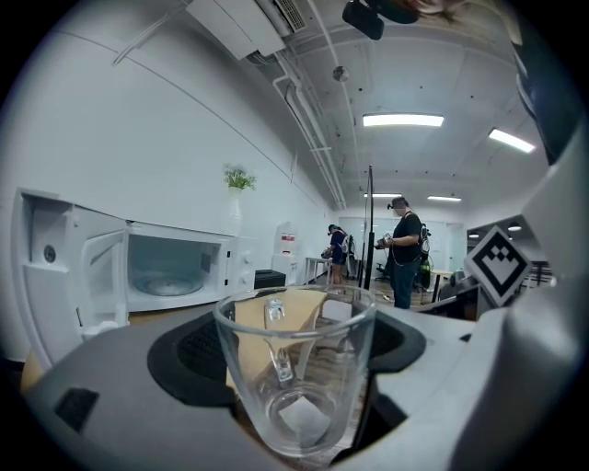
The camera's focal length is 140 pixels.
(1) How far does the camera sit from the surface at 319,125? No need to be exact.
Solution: 1.90 metres
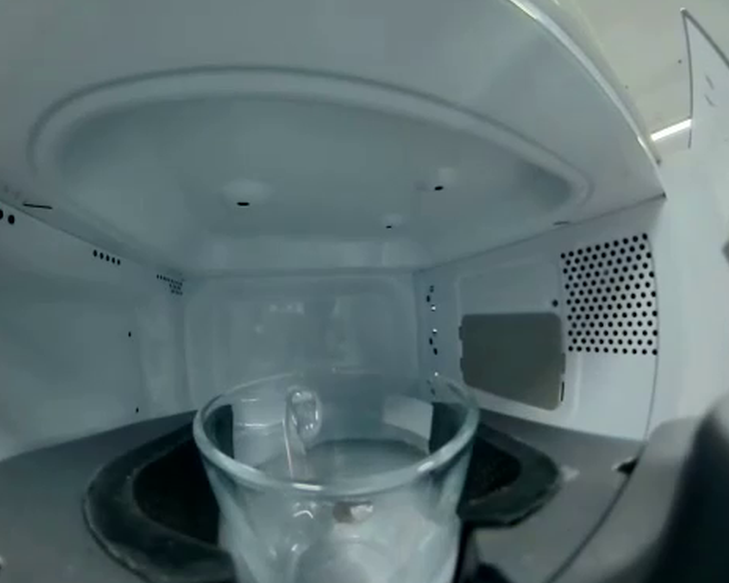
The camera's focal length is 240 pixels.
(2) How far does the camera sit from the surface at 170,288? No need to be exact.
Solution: 0.19 metres
